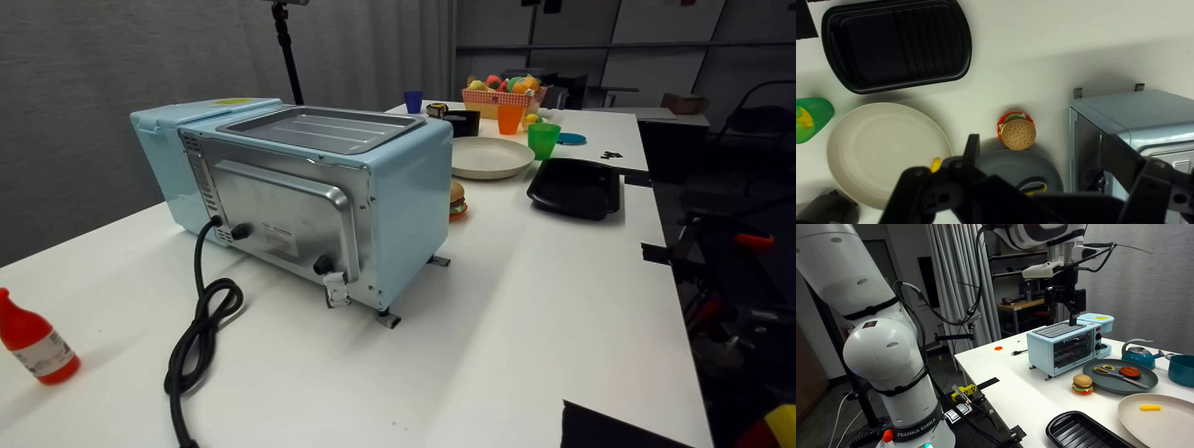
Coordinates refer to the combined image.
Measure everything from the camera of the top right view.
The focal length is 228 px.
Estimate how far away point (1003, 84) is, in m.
0.469
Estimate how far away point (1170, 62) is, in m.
0.478
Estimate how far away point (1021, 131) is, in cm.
43.8
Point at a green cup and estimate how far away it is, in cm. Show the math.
Pixel: (824, 113)
Opposite edges: (815, 97), (815, 135)
Size in the image = 135 - 97 = 38 px
Real size ~ 6.9 cm
Depth = focal length * real size / size in the image = 228 * 6.9 / 38 = 41.4 cm
